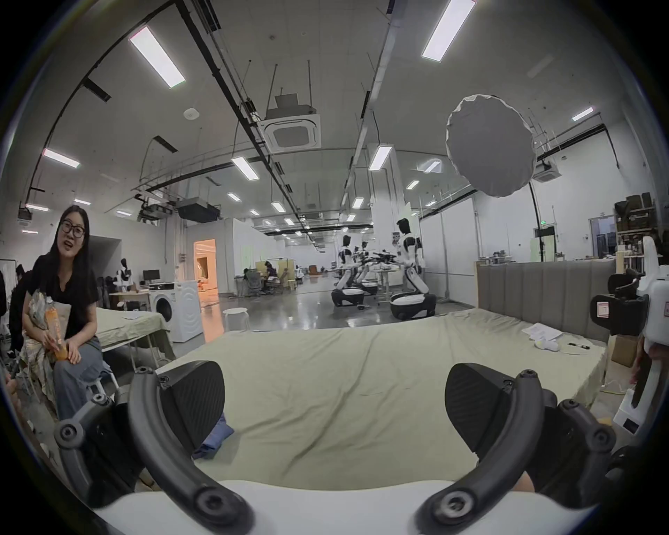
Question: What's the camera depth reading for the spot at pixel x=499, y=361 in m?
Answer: Around 0.533 metres

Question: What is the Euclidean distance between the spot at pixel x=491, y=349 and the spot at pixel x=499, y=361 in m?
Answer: Around 0.125 metres

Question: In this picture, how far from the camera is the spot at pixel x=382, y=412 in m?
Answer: Around 0.437 metres

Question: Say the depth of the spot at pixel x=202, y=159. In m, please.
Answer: Around 5.391 metres

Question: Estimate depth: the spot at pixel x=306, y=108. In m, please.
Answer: Around 2.604 metres

